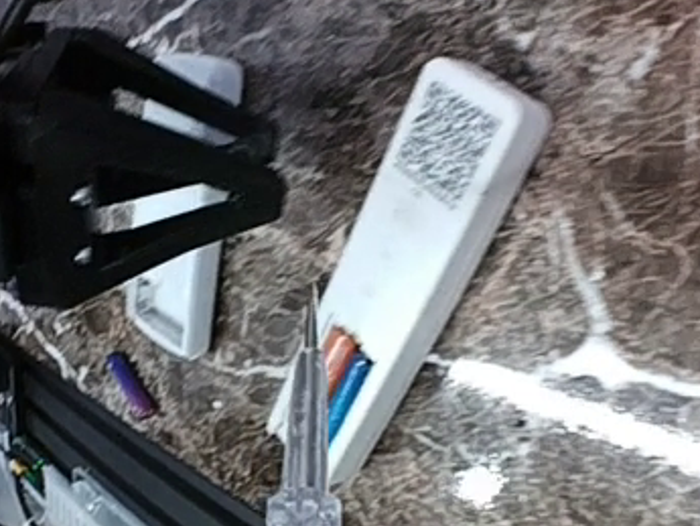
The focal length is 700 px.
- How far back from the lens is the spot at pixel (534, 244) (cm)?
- 19.7 cm.
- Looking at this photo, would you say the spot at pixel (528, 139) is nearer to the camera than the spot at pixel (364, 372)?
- Yes.
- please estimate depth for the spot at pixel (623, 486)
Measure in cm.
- 18.1 cm.
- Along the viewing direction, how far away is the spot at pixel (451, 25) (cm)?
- 20.9 cm.
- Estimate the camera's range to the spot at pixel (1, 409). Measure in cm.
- 50.1 cm.
